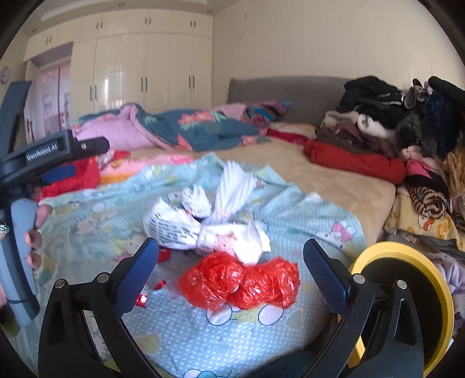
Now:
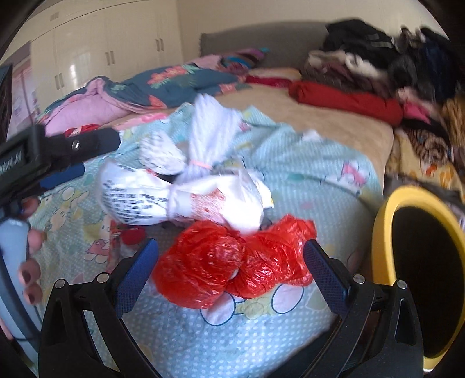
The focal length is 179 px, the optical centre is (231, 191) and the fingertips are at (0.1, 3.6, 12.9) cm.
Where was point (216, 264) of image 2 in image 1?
[225, 279]
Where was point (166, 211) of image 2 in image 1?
[196, 241]
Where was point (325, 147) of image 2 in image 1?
[322, 207]
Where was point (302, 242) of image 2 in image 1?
[285, 275]
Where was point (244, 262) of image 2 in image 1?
[244, 280]
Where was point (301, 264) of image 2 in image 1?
[282, 290]
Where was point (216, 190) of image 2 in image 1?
[232, 233]
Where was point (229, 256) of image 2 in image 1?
[234, 275]
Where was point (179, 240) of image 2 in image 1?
[204, 261]
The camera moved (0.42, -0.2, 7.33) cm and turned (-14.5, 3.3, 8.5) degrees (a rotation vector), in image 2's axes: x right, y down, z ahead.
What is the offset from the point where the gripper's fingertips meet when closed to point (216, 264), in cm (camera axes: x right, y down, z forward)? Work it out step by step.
Match in image 1: (225, 279)
Lens distortion: too large to triangulate
Depth by eye ≈ 11.0 cm
Right of the camera ≈ -1.0 cm
Down from the camera ≈ 4.8 cm
Offset = (right, down, depth) - fingertips = (-1.0, 4.8, 11.0) - (0.1, 3.6, 12.9) = (-1.1, 1.2, -1.9) cm
Between the fingers? yes
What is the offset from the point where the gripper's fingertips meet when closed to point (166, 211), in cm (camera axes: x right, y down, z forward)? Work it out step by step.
Match in image 1: (196, 241)
Lens distortion: too large to triangulate
Depth by eye ≈ 13.7 cm
Right of the camera ≈ -5.2 cm
Down from the camera ≈ 1.6 cm
Offset = (right, down, depth) - fingertips = (-5.2, 1.6, 13.7) - (0.1, 3.6, 12.9) = (-5.3, -2.0, 0.8) cm
Between the fingers? no
